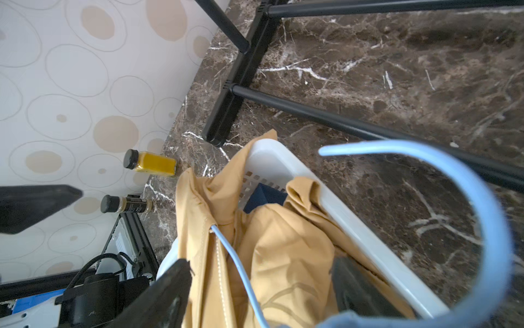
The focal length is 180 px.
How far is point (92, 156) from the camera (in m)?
0.51
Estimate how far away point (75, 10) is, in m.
0.38
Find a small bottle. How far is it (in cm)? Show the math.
Location: (144, 162)
Edge pixels: (147, 172), (151, 153)
Apparent size = √((151 - 147)² + (172 - 153)²) = 19 px
Actual size ≈ 4.4 cm
Depth = focal length × actual size / apparent size = 180 × 4.4 / 19 = 41.7 cm
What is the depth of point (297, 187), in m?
0.16
